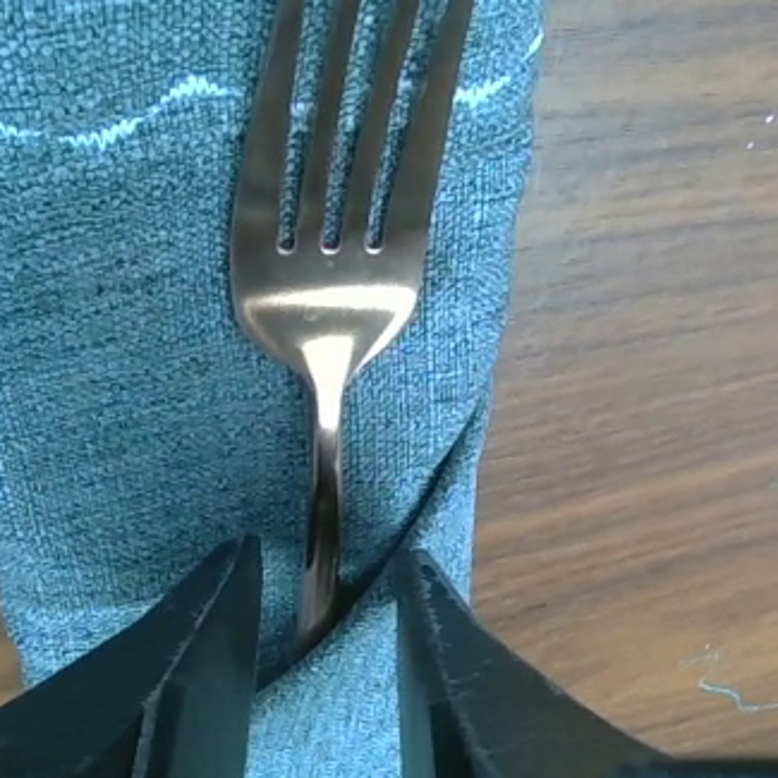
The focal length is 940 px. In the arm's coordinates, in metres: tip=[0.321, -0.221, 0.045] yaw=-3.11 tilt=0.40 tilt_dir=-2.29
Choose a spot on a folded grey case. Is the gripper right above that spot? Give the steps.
Folded grey case: at (77, 307)
Spot straight below the gripper: (324, 561)
Error right in the picture: about -0.031 m
Error up in the picture: about 0.045 m
Picture right, in the arm's axes = (cos(yaw), sin(yaw)) = (cos(-3.11), sin(-3.11)) = (-1.000, -0.032)
Picture up, in the arm's axes = (-sin(yaw), cos(yaw)) = (0.032, -1.000)
Move = error right * picture right + error up * picture up = -0.031 * (-1.000, -0.032) + 0.045 * (0.032, -1.000) = (0.032, -0.044) m
New position = tip + move = (0.321, -0.221) + (0.032, -0.044) = (0.353, -0.265) m
Distance to move = sqrt(0.032^2 + (-0.044)^2) = 0.054 m
Lined up (within 0.02 m)? 0.054 >= 0.02, so no
